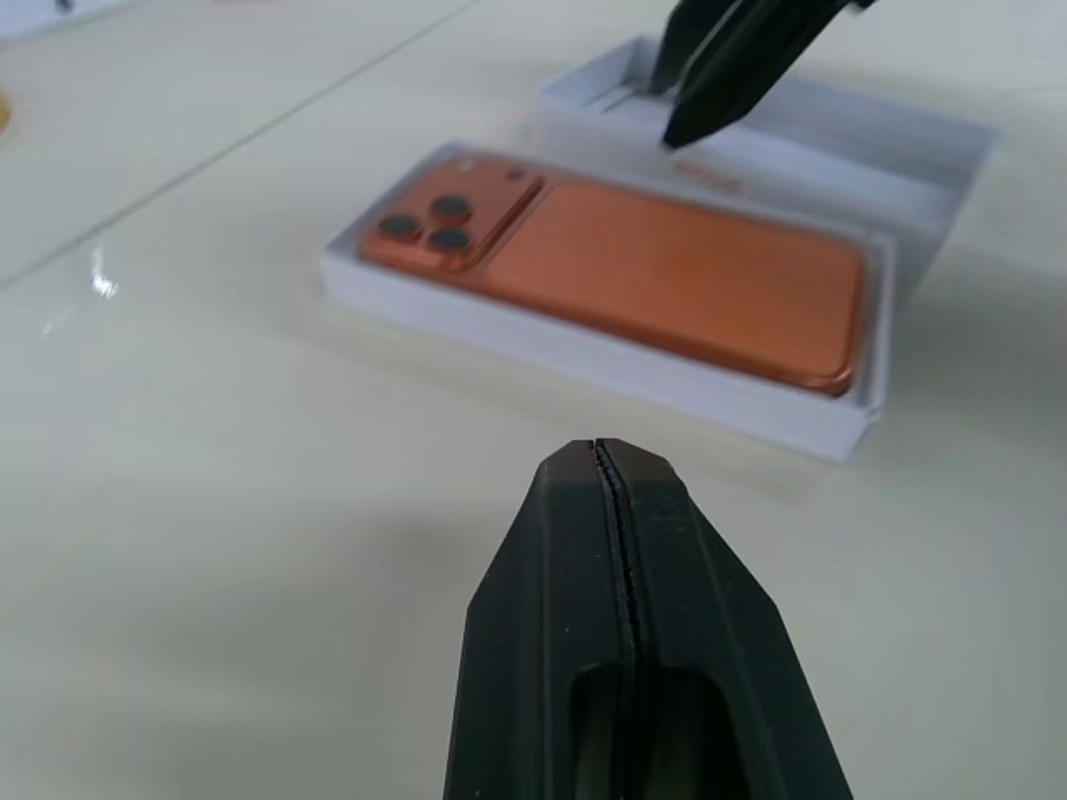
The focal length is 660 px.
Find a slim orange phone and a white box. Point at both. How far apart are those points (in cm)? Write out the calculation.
Slim orange phone: pixel (794, 300), depth ≈ 20.3 cm
White box: pixel (824, 425), depth ≈ 18.0 cm
Offset in the image plane ≈ 3.8 cm
Depth offset = 20.3 - 18.0 = 2.3 cm
Total distance = sqrt(offset in the image plane^2 + depth offset^2) = sqrt(3.8^2 + 2.3^2) = 4.4 cm
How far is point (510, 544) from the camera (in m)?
0.074
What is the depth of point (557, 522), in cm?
7.0
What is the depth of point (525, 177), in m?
0.243
